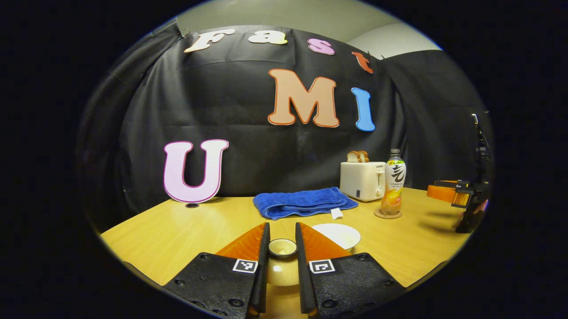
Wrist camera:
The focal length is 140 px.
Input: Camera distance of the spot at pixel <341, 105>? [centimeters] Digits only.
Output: 64.3
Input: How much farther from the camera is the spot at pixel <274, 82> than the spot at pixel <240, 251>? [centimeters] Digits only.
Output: 47.3
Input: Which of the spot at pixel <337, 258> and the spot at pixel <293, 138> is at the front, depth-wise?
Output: spot at pixel <337, 258>
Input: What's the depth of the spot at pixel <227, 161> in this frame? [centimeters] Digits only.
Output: 55.6
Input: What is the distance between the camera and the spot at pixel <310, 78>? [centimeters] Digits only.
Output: 59.6
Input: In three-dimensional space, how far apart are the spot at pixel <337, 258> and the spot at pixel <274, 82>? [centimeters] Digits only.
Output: 68.6
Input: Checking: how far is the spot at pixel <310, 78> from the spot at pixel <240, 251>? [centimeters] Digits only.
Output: 77.5
